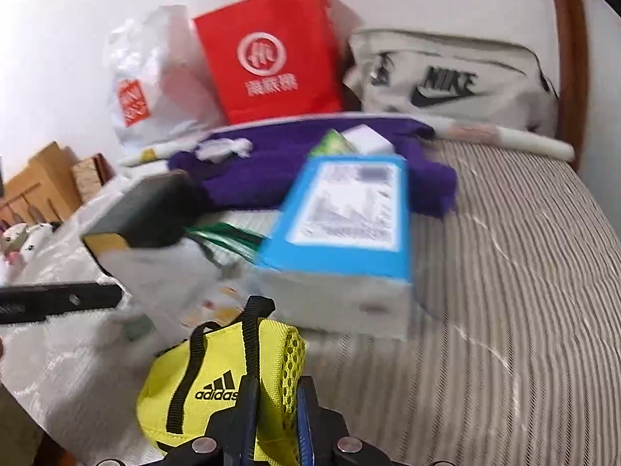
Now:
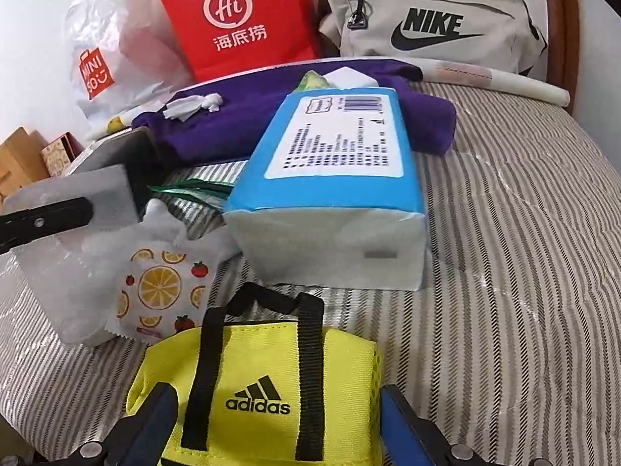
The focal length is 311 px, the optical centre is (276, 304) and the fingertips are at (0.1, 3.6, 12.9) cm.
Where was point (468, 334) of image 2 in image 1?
[443, 376]
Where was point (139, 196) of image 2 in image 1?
[173, 234]
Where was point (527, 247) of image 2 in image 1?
[507, 304]
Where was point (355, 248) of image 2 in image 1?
[356, 304]
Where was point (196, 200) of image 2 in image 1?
[228, 247]
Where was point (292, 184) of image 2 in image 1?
[309, 250]
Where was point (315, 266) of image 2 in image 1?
[324, 314]
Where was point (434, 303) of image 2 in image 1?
[417, 349]
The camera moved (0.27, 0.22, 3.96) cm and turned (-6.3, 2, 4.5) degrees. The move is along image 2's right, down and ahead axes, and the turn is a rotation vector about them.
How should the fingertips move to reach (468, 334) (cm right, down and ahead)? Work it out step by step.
Match in image 1: (443, 376)
Lens distortion: too large to triangulate
Depth by eye ≈ 13.2 cm
Right of the camera ≈ 9.5 cm
Down from the camera ≈ 1.5 cm
Offset = (right, down, depth) - fingertips = (9.5, 1.5, 13.2) - (0.1, 3.6, 12.9) = (9.4, -2.1, 0.3) cm
Is that point where the fingertips would close? no
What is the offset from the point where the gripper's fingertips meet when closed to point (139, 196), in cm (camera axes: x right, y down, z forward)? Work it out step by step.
Match in image 1: (173, 234)
Lens distortion: too large to triangulate
Depth by eye ≈ 26.4 cm
Right of the camera ≈ -13.1 cm
Down from the camera ≈ -10.3 cm
Offset = (right, down, depth) - fingertips = (-13.1, -10.3, 26.4) - (0.1, 3.6, 12.9) = (-13.2, -13.9, 13.5) cm
Is that point where the fingertips would close? no
